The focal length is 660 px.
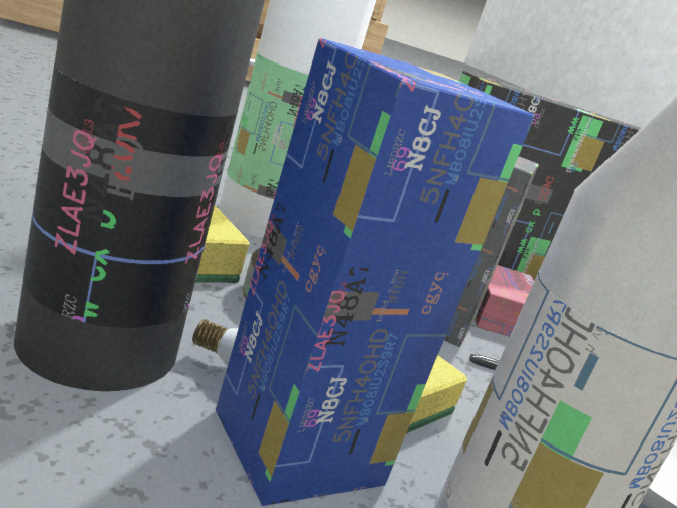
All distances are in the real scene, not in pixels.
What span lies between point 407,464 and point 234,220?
0.320 metres

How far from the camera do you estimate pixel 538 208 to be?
0.663 meters

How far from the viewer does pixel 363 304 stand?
28.4 cm

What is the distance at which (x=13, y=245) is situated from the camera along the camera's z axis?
1.557 feet

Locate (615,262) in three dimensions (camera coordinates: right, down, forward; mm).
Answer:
(96, 3, 225)

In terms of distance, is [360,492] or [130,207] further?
[360,492]

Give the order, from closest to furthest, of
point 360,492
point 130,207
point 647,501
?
point 130,207 → point 360,492 → point 647,501

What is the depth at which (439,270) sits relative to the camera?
29.6 cm

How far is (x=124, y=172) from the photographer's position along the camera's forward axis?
31.3 cm

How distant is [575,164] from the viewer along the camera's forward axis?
0.652 meters

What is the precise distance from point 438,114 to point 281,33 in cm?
34.4

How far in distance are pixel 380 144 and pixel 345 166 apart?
0.082ft

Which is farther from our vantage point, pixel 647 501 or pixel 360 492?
pixel 647 501

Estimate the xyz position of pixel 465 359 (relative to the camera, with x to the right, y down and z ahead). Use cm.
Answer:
(10.0, 8.3, 51.6)

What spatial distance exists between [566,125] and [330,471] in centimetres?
44.3

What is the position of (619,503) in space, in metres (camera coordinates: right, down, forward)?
(0.108, 0.096, 0.250)

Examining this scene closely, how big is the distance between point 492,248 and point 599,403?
0.275 metres

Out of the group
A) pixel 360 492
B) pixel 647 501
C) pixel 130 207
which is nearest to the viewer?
pixel 130 207

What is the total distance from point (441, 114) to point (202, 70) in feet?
0.380

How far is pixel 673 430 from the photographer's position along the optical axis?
242 mm

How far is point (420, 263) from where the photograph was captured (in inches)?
11.36

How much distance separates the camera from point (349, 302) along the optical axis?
0.280 m
